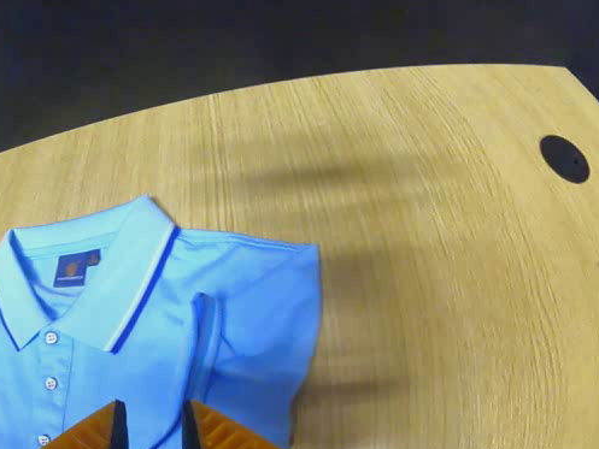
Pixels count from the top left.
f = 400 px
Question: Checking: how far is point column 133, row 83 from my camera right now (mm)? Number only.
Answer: 301

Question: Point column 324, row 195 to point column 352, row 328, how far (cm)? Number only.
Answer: 10.3

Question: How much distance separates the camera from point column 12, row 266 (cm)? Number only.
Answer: 23.4

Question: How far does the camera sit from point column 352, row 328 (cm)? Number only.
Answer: 21.7

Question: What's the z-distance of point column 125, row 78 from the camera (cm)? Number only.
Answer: 29.3

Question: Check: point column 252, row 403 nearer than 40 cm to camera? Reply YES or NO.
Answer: YES

